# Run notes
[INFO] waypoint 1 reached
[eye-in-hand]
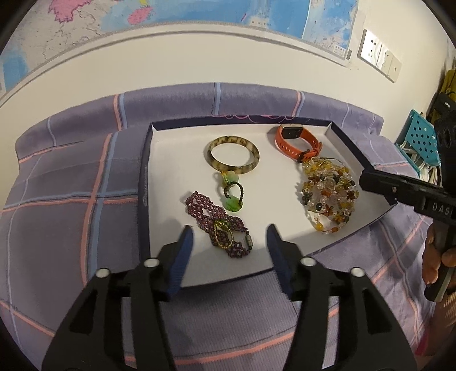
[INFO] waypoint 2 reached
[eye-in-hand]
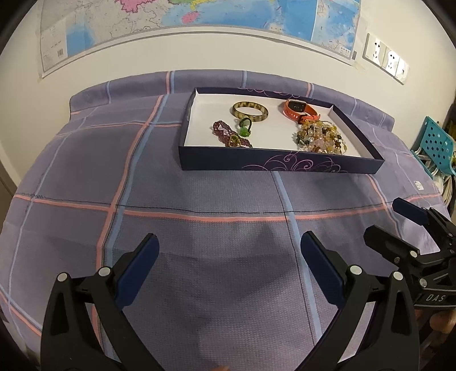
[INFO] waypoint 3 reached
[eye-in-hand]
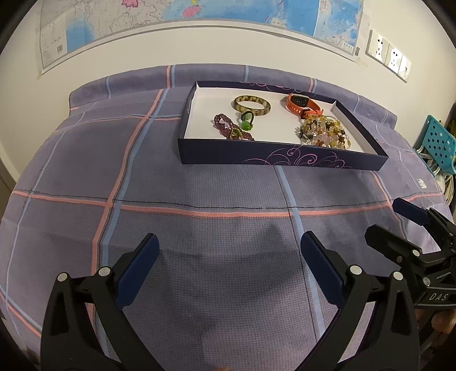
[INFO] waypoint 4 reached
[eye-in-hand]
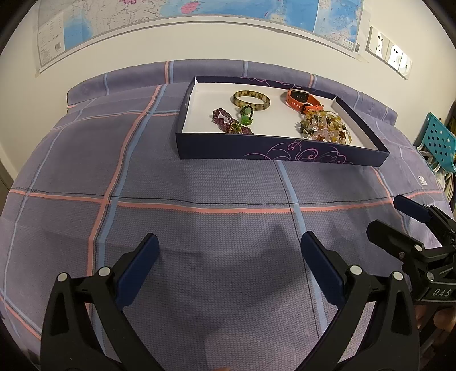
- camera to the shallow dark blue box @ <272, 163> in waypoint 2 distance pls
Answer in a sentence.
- The range from the camera to the shallow dark blue box @ <272, 163> in waypoint 2 is 18.5 centimetres.
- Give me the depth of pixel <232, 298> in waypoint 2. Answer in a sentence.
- Looking through the camera, pixel <232, 298> in waypoint 2 is about 10.7 centimetres away.
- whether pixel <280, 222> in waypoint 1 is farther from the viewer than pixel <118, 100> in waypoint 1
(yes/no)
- No
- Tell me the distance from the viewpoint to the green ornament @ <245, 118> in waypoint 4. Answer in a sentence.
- The depth of the green ornament @ <245, 118> in waypoint 4 is 21.4 centimetres.
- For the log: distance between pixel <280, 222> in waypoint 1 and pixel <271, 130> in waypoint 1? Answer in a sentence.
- The actual distance between pixel <280, 222> in waypoint 1 and pixel <271, 130> in waypoint 1 is close to 14.4 centimetres.
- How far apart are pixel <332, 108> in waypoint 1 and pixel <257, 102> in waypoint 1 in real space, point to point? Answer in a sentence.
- The Euclidean distance from pixel <332, 108> in waypoint 1 to pixel <257, 102> in waypoint 1 measures 20.1 centimetres.
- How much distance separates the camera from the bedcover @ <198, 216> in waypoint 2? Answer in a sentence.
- The range from the camera to the bedcover @ <198, 216> in waypoint 2 is 15.0 centimetres.
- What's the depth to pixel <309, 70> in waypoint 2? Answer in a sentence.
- The range from the camera to pixel <309, 70> in waypoint 2 is 33.8 centimetres.
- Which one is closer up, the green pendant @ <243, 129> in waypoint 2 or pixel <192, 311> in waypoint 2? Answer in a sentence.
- Depth-wise, of the green pendant @ <243, 129> in waypoint 2 and pixel <192, 311> in waypoint 2, the nearer is pixel <192, 311> in waypoint 2.
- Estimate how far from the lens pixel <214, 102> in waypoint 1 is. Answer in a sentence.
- From the look of it, pixel <214, 102> in waypoint 1 is 27.1 centimetres from the camera.
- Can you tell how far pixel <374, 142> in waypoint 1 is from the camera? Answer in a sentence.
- The estimated depth of pixel <374, 142> in waypoint 1 from the camera is 31.1 centimetres.
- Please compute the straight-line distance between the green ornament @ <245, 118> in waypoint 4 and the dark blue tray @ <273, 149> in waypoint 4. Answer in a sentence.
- distance from the green ornament @ <245, 118> in waypoint 4 to the dark blue tray @ <273, 149> in waypoint 4 is roughly 7.1 centimetres
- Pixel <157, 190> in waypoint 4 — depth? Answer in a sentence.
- Pixel <157, 190> in waypoint 4 has a depth from the camera of 14.4 centimetres.
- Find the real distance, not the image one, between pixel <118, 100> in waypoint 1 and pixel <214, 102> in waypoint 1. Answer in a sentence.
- From pixel <118, 100> in waypoint 1 to pixel <214, 102> in waypoint 1 it is 16.4 centimetres.
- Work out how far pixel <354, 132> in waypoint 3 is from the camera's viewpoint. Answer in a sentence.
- From the look of it, pixel <354, 132> in waypoint 3 is 25.8 centimetres from the camera.
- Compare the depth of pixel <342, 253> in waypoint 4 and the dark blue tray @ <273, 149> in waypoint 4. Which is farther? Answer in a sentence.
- When pixel <342, 253> in waypoint 4 and the dark blue tray @ <273, 149> in waypoint 4 are compared by camera distance, the farther is the dark blue tray @ <273, 149> in waypoint 4.
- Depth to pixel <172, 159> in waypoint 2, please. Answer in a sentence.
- Measured from the camera, pixel <172, 159> in waypoint 2 is 19.3 centimetres away.
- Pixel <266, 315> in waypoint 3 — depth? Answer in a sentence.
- Pixel <266, 315> in waypoint 3 sits 9.4 centimetres from the camera.
